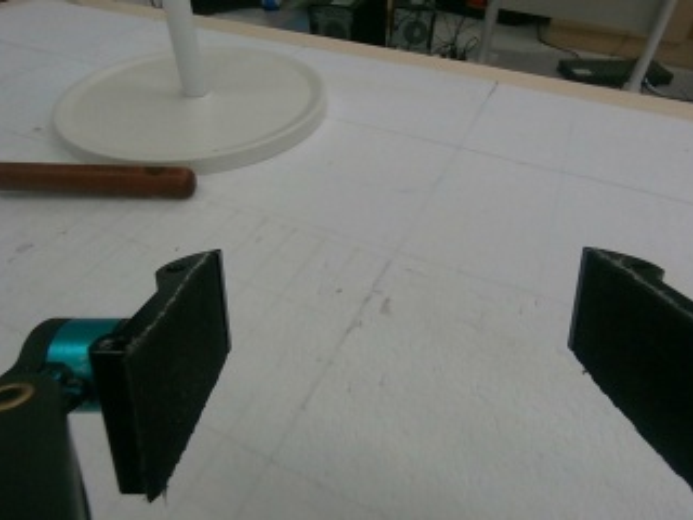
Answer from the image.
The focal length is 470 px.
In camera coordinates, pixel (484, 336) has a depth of 21cm.
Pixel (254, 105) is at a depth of 36cm.
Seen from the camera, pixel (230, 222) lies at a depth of 27cm.
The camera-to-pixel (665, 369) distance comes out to 7cm.
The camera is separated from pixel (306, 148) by 34cm.
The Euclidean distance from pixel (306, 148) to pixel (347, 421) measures 21cm.
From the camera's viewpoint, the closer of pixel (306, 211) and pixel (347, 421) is pixel (347, 421).
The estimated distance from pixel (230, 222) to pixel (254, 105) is 13cm.
